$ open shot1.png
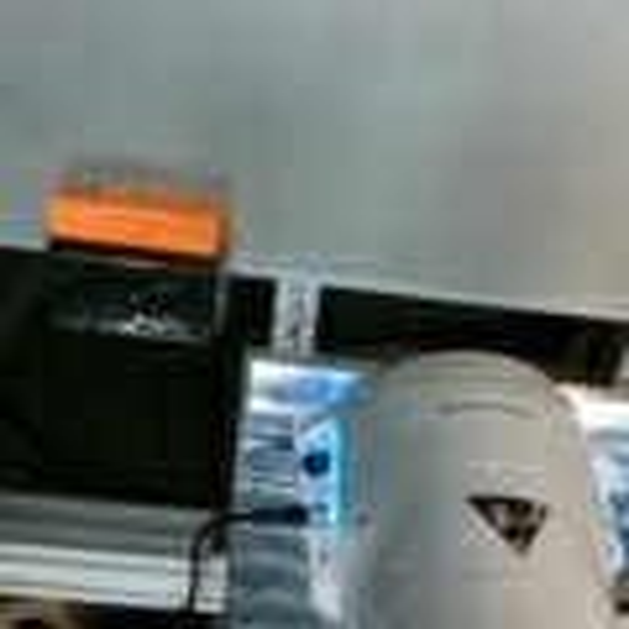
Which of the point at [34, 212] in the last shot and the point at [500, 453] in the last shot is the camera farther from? the point at [500, 453] in the last shot
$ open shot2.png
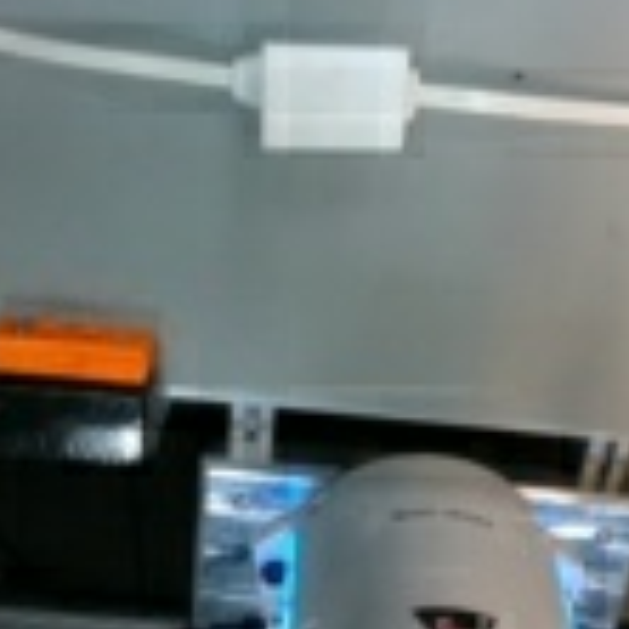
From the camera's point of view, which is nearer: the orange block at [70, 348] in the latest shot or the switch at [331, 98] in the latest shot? the switch
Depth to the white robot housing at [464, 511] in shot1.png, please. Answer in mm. about 346 millimeters
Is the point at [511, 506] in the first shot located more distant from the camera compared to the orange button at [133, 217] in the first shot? yes
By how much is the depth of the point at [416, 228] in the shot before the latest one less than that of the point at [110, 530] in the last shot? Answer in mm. 555 millimeters
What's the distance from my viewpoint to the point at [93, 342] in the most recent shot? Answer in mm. about 312 millimeters
